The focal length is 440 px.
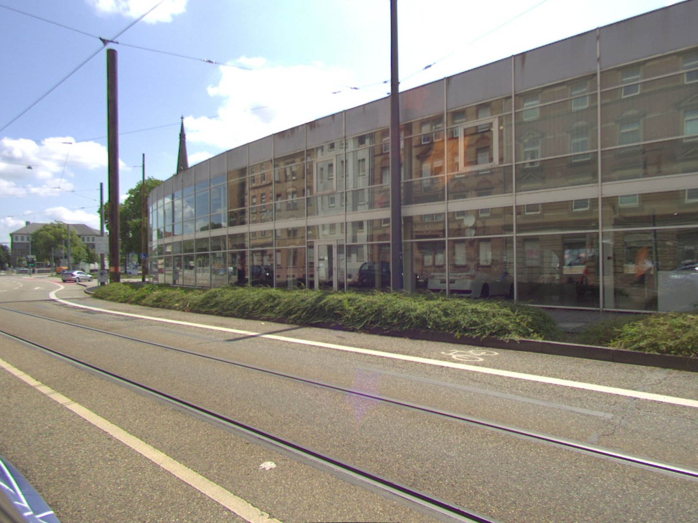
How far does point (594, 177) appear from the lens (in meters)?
11.0

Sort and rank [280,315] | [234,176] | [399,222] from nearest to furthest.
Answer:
[280,315], [399,222], [234,176]

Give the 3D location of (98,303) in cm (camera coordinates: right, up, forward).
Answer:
(-1094, -178, 1917)

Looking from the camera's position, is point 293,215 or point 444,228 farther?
point 293,215

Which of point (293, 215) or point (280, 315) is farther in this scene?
point (293, 215)

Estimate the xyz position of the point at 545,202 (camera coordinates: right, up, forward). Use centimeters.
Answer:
(531, 156, 1170)

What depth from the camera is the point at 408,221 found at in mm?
15714

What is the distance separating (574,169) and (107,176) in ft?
72.4

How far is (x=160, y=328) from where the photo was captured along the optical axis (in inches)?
409

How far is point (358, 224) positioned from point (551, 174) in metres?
7.50

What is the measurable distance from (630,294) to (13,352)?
13.9 metres

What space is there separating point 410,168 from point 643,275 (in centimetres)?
815

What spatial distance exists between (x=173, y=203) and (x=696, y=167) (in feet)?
88.8

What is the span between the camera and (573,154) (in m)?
11.2

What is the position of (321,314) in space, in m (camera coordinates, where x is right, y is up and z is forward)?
(-0.65, -1.23, 10.48)

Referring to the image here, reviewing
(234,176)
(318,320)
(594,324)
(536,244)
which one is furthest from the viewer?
(536,244)

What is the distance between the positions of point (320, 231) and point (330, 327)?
30.6 ft

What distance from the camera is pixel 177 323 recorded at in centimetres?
1119

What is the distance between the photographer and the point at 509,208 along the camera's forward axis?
1307cm

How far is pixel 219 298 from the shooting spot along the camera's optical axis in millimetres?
13654

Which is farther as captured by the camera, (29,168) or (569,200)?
(29,168)

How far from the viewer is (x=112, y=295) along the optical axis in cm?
2018

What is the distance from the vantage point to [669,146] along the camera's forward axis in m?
9.94
